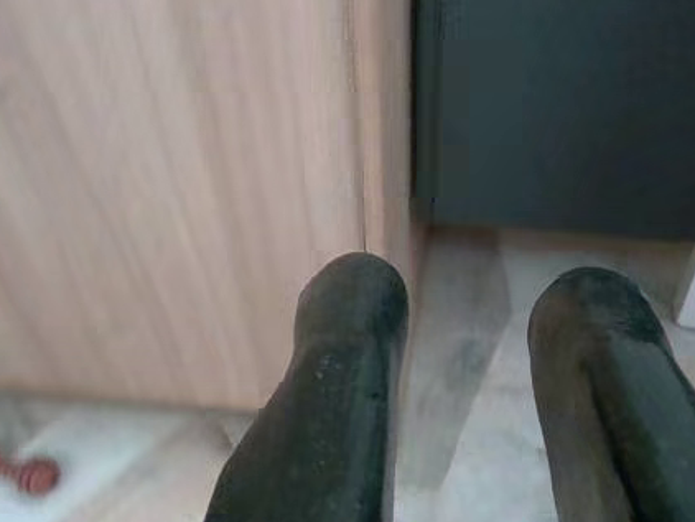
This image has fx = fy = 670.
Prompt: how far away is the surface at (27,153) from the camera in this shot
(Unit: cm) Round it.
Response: Roughly 53 cm.

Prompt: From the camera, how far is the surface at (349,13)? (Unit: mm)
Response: It's 406 mm away.

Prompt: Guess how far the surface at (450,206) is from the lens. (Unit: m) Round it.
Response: Looks like 0.69 m.

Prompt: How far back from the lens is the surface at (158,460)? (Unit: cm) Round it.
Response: Somewhere near 78 cm.

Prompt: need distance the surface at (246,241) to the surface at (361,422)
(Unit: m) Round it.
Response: ~0.48 m

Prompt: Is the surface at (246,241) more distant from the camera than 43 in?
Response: No.

